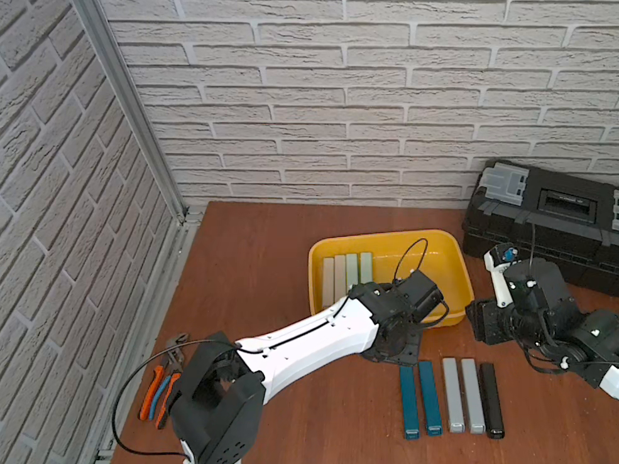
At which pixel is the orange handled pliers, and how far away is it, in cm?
(159, 372), 92.1 cm
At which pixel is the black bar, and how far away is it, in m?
(494, 425), 0.858 m
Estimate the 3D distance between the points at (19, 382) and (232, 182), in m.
0.654
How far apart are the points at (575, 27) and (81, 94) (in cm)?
95.8
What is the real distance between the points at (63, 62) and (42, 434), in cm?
64.0
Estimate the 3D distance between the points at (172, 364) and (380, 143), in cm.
68.1
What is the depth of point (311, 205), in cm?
124.5
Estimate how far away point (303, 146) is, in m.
1.122
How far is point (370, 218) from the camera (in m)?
1.223
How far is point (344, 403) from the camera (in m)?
0.902
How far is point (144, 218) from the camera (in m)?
1.099
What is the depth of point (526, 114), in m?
1.050
